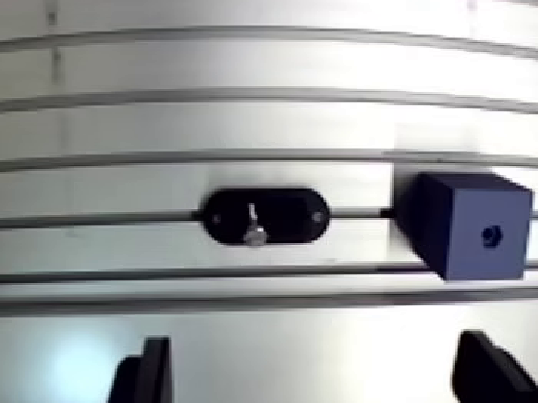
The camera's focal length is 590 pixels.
### How far apart are the bolt located at (255, 225) and the black holder located at (302, 217) in real space, point to point?
[A] 0.049 metres
[B] 0.107 metres
[C] 0.073 metres
[D] 0.033 metres
[A]

### In the actual world, the bench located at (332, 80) is how far from the blue block located at (451, 217)?
[A] 0.143 metres
[B] 0.215 metres
[A]

### Where along the depth axis is the black holder, counting from the camera?
[A] 0.063 metres
[B] 0.124 metres
[C] 0.242 metres
[D] 0.473 metres
[D]

